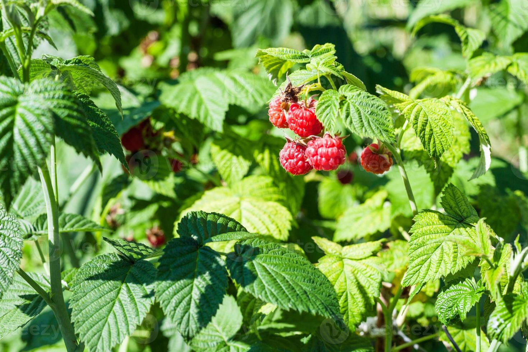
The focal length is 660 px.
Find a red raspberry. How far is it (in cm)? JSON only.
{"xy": [326, 153], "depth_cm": 31.0}
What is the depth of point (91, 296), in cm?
30.6
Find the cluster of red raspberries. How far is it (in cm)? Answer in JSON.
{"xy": [313, 140], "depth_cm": 32.6}
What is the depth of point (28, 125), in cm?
26.5
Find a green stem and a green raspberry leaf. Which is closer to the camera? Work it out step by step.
Green stem: pixel (404, 177), depth ~ 34.6 cm
Green raspberry leaf: pixel (250, 205), depth ~ 43.0 cm
Depths: 34.6 < 43.0
Closer to the camera: green stem
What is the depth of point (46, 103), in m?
0.270
